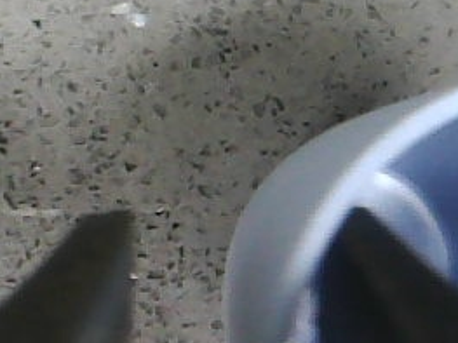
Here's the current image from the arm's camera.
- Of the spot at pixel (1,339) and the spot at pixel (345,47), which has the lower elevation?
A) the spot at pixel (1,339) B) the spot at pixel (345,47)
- B
